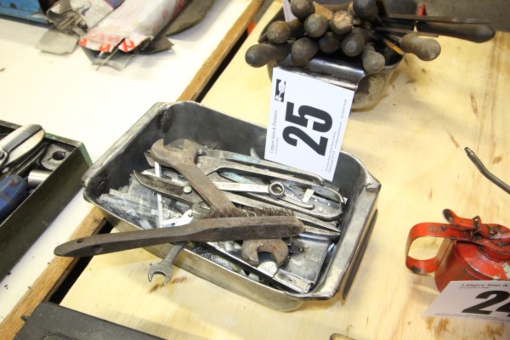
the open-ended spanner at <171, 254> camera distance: 71.6 cm.
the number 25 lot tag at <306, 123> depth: 81.2 cm.
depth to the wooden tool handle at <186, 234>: 71.1 cm.
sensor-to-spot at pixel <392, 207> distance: 88.1 cm.
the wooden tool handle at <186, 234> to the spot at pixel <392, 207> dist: 32.8 cm.
